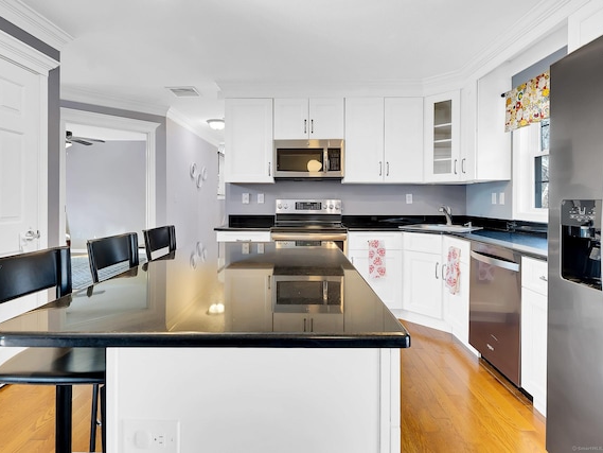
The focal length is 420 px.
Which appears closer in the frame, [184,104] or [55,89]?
[55,89]

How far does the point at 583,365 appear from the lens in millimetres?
1533

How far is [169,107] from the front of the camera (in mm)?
5095

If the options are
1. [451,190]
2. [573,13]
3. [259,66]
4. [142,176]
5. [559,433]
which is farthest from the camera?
[142,176]

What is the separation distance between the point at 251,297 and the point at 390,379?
37cm

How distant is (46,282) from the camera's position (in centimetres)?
132

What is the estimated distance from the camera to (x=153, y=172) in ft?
16.7

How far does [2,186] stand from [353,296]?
2437mm

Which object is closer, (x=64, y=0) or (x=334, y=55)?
(x=64, y=0)

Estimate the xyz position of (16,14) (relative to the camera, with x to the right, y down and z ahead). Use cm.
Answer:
(-175, -130, 255)

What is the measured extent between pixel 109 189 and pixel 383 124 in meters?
6.22

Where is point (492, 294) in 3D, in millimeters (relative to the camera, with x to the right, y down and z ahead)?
(1204, 429, 2695)

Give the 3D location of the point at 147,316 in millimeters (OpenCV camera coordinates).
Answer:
(-308, 181, 840)

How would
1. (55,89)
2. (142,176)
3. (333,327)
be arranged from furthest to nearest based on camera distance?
(142,176), (55,89), (333,327)

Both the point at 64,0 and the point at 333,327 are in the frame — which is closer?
the point at 333,327

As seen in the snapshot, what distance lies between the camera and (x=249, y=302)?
95 centimetres

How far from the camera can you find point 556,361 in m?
1.70

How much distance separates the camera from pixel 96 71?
383 centimetres

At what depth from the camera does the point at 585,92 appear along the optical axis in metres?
1.52

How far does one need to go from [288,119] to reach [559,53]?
2235 mm

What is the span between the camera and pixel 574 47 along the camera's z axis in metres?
2.30

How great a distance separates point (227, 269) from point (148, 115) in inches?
167

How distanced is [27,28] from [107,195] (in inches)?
236
